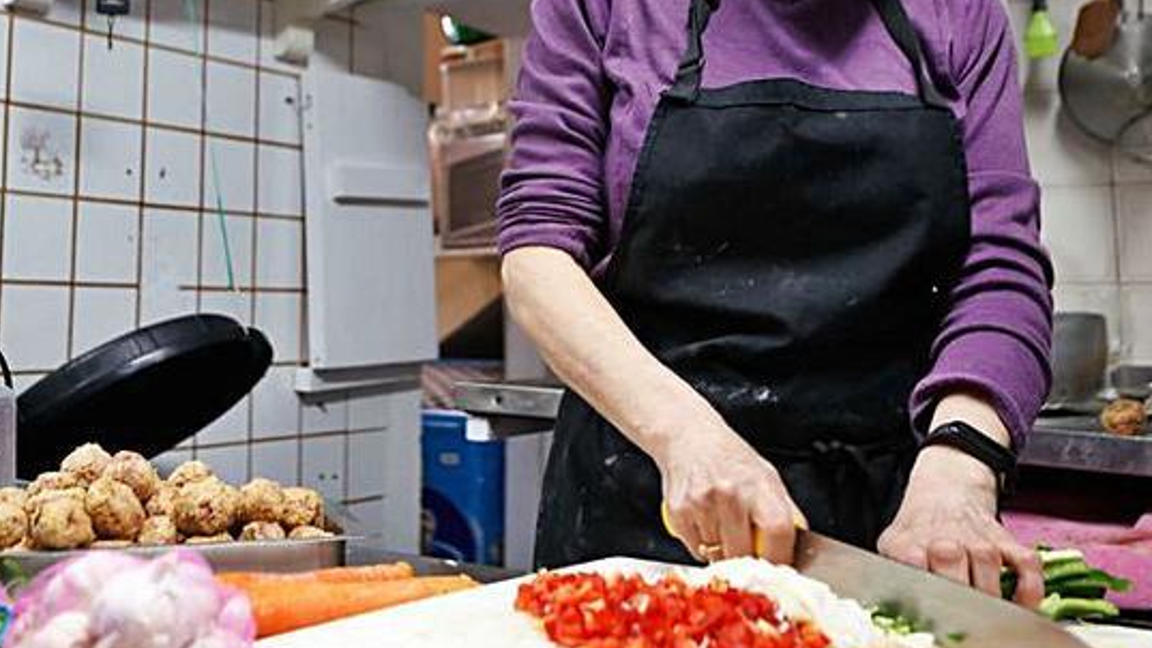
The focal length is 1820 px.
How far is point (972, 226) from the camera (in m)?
1.715
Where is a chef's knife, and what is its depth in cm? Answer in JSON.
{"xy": [944, 608], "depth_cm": 126.7}
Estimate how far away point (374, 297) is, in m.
3.423
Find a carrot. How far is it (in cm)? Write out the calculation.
Position in the image: (337, 599)
Edges: (252, 610), (477, 582)
Span in pixels = √((477 − 252)² + (610 − 582)²) = 227 px
Actual span ≈ 16.5 cm
Distance = focal length × actual span ÷ span in pixels = 1820 × 16.5 ÷ 227 = 132.3 cm
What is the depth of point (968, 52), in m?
1.812
